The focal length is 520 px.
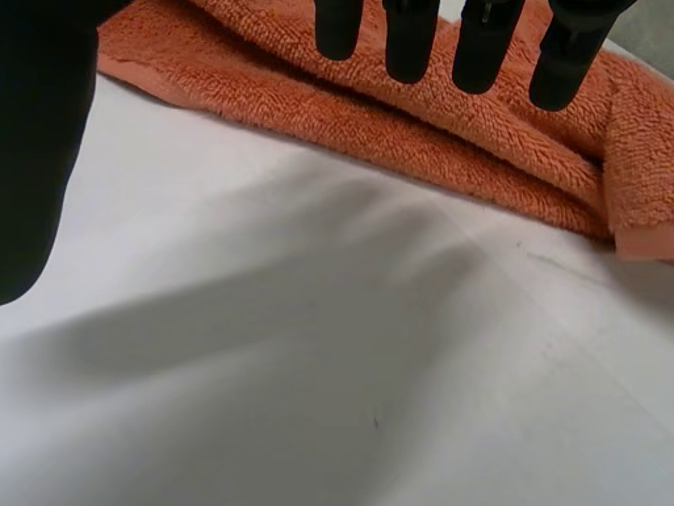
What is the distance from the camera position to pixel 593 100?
0.244 meters

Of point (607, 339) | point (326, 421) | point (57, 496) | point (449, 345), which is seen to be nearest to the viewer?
point (57, 496)

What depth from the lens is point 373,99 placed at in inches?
9.71

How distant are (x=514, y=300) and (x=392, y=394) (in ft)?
0.258

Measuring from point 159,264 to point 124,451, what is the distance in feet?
0.204

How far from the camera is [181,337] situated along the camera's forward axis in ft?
0.477

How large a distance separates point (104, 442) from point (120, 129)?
0.128 metres

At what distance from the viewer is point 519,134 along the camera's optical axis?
9.59 inches

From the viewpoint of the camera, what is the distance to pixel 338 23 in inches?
5.08

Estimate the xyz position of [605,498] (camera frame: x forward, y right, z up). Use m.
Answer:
(0.156, 0.080, -0.074)

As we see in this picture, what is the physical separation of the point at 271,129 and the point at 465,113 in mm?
88

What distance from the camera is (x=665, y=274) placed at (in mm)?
268

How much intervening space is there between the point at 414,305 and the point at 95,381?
4.25 inches

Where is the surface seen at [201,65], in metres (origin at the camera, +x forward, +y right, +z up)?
(0.232, -0.061, 0.085)

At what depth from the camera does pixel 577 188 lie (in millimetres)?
251

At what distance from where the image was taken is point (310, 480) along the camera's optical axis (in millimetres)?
129

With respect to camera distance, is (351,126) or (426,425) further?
(351,126)

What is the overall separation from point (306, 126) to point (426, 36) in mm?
109

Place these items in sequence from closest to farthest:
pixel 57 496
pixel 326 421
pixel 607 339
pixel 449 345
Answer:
pixel 57 496
pixel 326 421
pixel 449 345
pixel 607 339

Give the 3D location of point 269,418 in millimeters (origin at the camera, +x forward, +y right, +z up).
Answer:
(136, -18, -44)

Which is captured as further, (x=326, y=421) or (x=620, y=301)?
(x=620, y=301)

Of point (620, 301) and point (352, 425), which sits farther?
point (620, 301)

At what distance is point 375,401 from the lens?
152 millimetres
